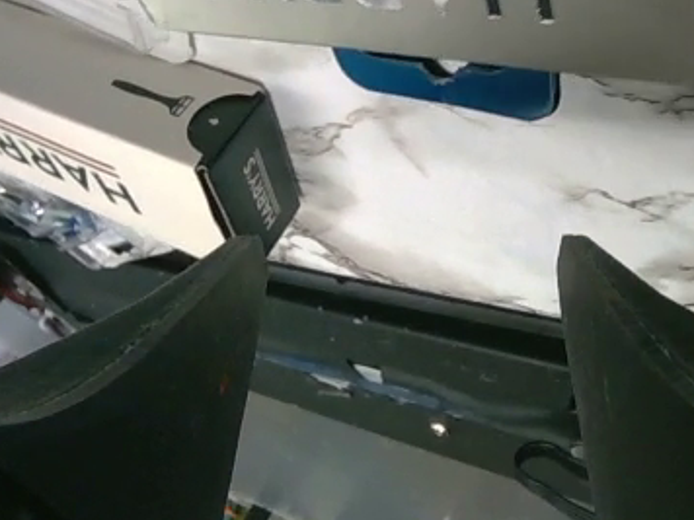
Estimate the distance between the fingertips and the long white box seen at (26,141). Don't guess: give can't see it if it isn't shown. The fingertips are 15.8 centimeters from the long white box seen at (26,141).
